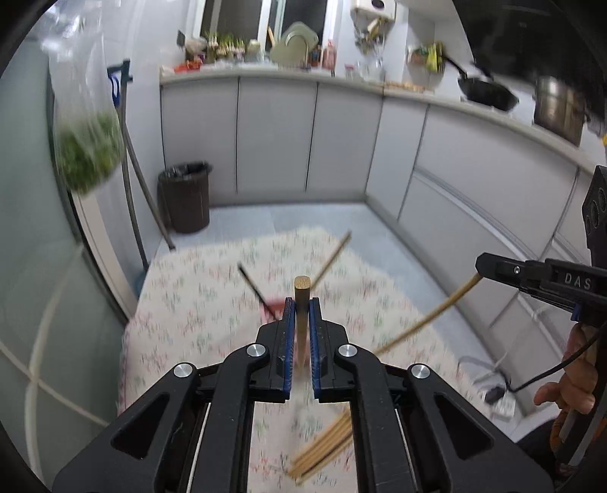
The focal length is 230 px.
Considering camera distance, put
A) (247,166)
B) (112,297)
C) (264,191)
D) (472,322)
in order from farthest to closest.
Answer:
(264,191)
(247,166)
(472,322)
(112,297)

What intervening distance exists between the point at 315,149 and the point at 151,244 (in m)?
0.980

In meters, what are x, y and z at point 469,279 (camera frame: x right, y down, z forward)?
(0.651, 0.124, 0.747)

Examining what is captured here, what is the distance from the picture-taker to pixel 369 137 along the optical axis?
1.245 m

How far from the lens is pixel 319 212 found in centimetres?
136.1

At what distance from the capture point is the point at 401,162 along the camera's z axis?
108.5cm

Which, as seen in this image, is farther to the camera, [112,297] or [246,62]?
[246,62]

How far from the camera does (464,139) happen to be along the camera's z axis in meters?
0.675

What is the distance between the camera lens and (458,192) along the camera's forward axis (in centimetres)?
75.9

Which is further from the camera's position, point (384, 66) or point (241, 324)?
point (384, 66)

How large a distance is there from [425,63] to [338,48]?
2.155 feet

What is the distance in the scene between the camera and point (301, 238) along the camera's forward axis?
63.3 cm

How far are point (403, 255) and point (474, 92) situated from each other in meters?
0.925

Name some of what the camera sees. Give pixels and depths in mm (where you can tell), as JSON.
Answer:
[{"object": "dark chopstick", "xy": [251, 283]}, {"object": "floral tablecloth", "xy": [197, 303], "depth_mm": 432}, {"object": "bamboo chopstick", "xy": [302, 300], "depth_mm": 114}, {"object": "pink holder", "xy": [274, 304], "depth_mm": 352}, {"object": "dark waste bin", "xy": [186, 197], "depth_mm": 947}]

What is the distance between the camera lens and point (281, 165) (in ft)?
4.064

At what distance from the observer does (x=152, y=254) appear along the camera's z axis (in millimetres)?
890

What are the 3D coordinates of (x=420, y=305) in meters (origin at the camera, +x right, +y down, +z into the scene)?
(0.469, 0.232, 0.839)

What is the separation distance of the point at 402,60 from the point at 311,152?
1.047 meters
